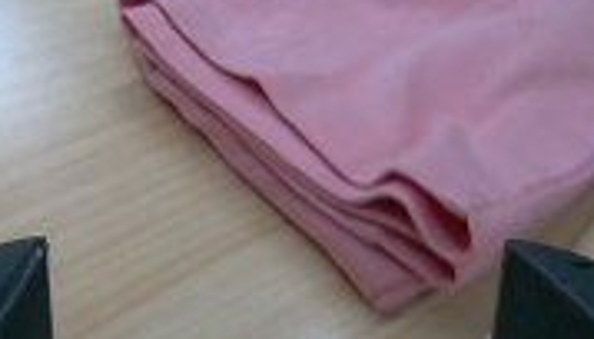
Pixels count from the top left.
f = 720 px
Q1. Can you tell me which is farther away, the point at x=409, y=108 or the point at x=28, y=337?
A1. the point at x=409, y=108

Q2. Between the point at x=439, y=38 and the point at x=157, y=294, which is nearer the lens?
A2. the point at x=157, y=294

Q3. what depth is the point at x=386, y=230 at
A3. roughly 18.8 cm

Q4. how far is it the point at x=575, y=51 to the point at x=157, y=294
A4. roughly 14.7 cm

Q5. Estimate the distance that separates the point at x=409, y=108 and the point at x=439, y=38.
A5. roughly 4.2 cm

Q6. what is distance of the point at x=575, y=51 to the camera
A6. roughly 23.6 cm

